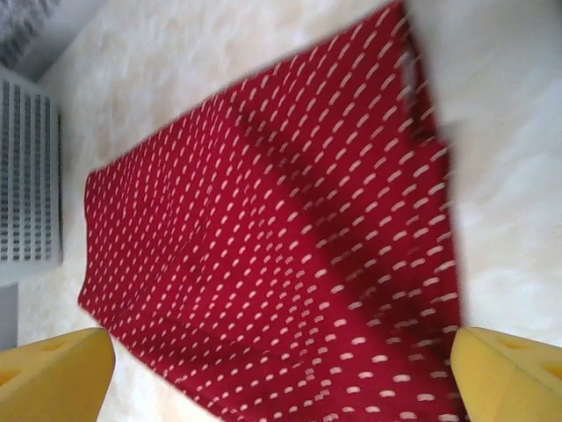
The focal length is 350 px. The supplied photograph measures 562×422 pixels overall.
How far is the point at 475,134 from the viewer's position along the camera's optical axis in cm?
18.1

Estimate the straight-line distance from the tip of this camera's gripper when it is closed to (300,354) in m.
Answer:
0.136

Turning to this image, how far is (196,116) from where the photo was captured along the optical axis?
0.295 meters

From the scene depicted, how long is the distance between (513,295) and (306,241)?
4.23 inches

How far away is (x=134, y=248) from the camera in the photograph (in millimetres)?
345

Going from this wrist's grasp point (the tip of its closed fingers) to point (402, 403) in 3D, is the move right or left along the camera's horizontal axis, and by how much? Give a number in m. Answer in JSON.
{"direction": "right", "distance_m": 0.056}

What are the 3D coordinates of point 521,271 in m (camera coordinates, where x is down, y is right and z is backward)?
(0.027, 0.116, -0.166)

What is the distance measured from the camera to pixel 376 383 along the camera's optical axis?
168 millimetres

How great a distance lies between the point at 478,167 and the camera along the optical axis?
18.0 centimetres

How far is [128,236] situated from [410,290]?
27.9 cm

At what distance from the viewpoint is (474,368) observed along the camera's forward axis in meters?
0.085

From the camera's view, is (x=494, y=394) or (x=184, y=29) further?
(x=184, y=29)

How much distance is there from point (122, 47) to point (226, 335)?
1.243ft

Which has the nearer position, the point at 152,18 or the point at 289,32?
the point at 289,32

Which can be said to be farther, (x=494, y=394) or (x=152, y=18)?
(x=152, y=18)

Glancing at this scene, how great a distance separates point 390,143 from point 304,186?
0.058m

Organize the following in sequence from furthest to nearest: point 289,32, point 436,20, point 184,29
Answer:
point 184,29 > point 289,32 > point 436,20

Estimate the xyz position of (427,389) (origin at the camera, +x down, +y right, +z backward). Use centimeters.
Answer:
(8.0, 6.7, -15.7)

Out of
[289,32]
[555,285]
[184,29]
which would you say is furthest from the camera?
[184,29]

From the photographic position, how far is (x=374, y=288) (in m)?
0.192

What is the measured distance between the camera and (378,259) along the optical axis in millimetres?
199

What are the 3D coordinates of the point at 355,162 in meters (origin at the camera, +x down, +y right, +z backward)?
(-0.032, 0.045, -0.210)

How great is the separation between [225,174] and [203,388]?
0.537 ft

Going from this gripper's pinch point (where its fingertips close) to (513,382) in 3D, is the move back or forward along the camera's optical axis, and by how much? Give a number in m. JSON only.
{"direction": "back", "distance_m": 0.022}

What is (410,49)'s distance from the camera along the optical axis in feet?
0.670

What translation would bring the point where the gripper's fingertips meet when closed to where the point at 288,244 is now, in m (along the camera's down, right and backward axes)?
(-0.017, 0.004, -0.117)

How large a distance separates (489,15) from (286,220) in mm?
156
